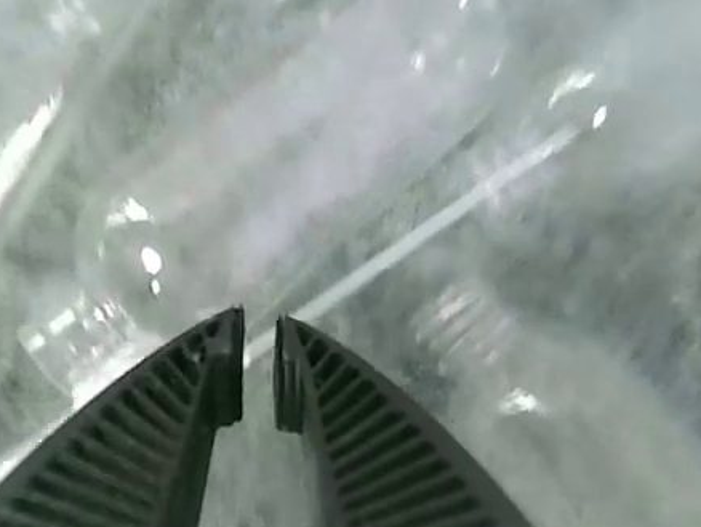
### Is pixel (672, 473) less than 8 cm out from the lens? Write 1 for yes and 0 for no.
0

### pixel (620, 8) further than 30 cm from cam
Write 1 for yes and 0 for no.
0

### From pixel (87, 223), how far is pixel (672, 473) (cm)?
14.7 cm

